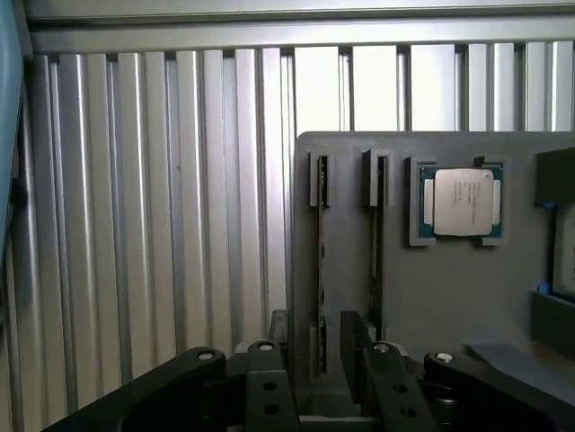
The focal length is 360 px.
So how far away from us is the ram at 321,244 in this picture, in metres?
Around 0.224 metres
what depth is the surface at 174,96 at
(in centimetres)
Around 24.4 centimetres
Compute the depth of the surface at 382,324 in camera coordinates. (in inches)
Around 8.6 inches
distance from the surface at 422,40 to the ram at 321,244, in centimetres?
Around 15.5 centimetres
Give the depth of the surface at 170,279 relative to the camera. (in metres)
Around 0.246 metres
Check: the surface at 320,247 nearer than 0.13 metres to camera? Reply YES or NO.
NO
